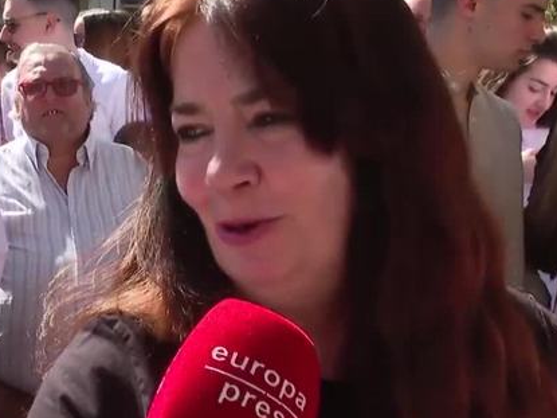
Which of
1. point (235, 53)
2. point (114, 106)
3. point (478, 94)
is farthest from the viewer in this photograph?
point (114, 106)

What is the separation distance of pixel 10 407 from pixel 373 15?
247cm

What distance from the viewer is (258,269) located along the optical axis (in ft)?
4.90

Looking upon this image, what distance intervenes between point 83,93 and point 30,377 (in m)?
1.07

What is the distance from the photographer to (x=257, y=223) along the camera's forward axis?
1469 mm

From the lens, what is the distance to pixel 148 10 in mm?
1621

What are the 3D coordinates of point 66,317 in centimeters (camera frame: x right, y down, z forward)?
(-37, 19, 184)

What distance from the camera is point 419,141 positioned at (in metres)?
1.60

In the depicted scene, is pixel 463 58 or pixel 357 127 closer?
pixel 357 127

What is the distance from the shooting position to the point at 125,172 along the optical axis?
12.5ft

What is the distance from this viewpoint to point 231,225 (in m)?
1.47

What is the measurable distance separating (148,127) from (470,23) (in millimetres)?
2187

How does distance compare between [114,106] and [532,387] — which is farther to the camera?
[114,106]

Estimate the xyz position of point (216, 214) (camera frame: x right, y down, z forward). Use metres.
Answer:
(-0.09, 0.01, 1.48)

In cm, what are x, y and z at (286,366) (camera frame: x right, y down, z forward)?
(1, 18, 120)

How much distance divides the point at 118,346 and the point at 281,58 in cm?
47

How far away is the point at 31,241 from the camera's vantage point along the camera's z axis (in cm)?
361

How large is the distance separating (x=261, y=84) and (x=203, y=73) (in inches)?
3.5

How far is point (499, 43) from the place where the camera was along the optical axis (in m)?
3.62

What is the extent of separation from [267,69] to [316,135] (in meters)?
0.12

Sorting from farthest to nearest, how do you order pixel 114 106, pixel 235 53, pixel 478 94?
pixel 114 106, pixel 478 94, pixel 235 53

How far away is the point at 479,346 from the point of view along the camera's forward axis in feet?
5.26
